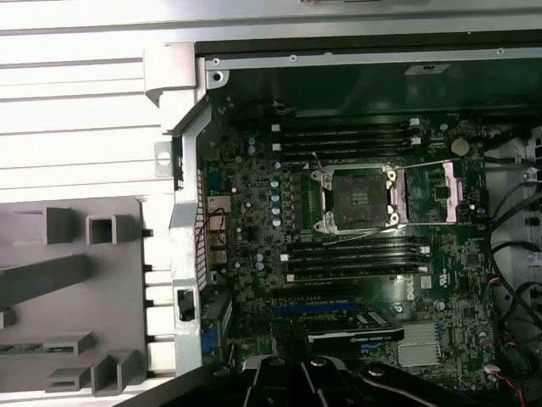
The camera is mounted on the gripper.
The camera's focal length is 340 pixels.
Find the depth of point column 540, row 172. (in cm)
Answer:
Around 37.2cm
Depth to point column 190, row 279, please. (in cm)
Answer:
Around 21.0cm
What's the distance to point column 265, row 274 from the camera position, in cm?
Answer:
Around 36.0cm
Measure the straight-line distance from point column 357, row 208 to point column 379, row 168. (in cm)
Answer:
Around 4.9cm
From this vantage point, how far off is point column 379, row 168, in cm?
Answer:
Around 36.3cm
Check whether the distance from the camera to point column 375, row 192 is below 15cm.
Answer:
No
